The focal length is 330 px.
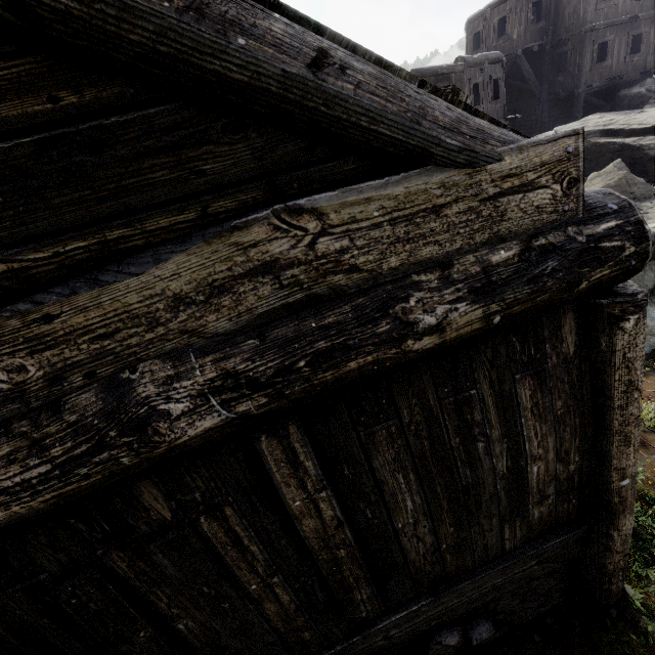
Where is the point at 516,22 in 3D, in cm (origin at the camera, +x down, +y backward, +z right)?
(-1768, -1895, 1093)

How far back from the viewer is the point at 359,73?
117 centimetres

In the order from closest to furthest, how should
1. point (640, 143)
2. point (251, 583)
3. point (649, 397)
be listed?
point (251, 583), point (649, 397), point (640, 143)

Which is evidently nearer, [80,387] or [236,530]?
[80,387]

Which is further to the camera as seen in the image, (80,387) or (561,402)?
(561,402)

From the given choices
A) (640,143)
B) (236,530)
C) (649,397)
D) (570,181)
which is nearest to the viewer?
(570,181)

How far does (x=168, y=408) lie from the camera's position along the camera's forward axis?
1272 mm

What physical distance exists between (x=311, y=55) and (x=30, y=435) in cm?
172

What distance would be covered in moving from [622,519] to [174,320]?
3.51 m

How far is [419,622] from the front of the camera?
98.4 inches

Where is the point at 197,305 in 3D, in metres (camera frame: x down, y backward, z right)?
(-0.09, -1.28, -0.51)

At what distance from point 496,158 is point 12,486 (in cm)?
237

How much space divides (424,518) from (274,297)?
1.71 meters

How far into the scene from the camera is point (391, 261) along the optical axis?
1.43m

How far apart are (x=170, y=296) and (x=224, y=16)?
899mm

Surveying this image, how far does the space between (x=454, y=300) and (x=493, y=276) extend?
226 mm

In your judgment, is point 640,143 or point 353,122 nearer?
point 353,122

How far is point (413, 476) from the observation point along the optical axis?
1908 millimetres

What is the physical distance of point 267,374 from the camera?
1337 millimetres

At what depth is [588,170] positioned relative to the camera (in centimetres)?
1373

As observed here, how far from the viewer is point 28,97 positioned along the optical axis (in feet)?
3.21

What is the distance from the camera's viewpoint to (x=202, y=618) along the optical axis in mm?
1940

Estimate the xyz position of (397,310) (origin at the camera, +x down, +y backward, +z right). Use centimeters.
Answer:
(-7, -143, 31)
